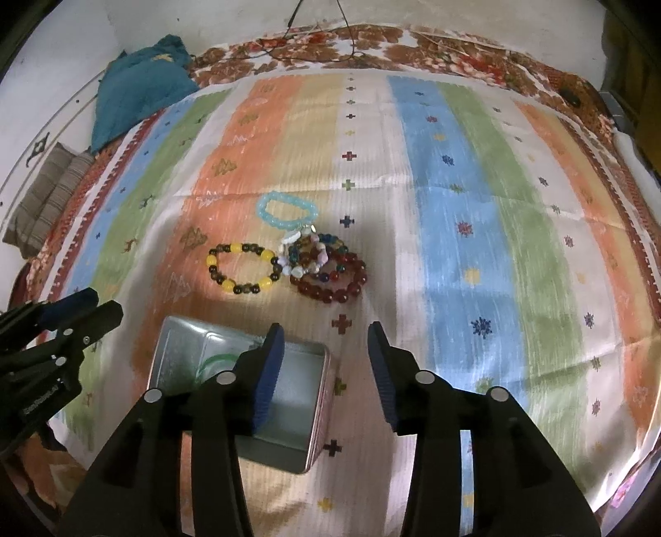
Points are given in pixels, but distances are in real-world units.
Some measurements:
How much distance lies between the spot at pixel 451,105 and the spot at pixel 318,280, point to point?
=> 0.442m
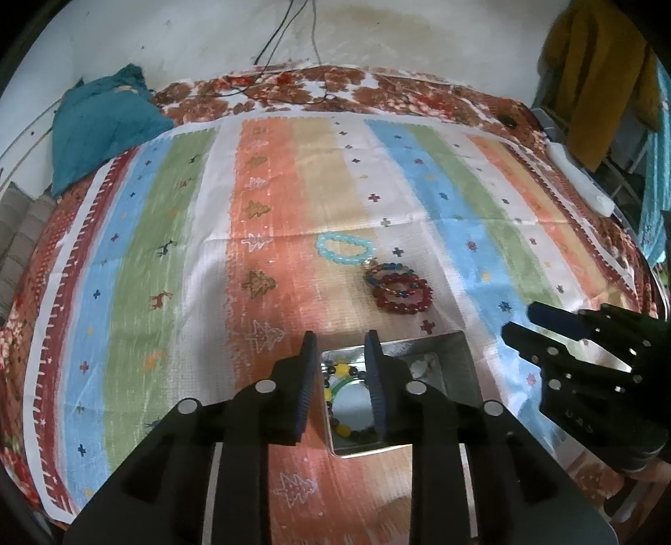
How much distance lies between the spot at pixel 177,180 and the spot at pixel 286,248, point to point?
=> 0.285m
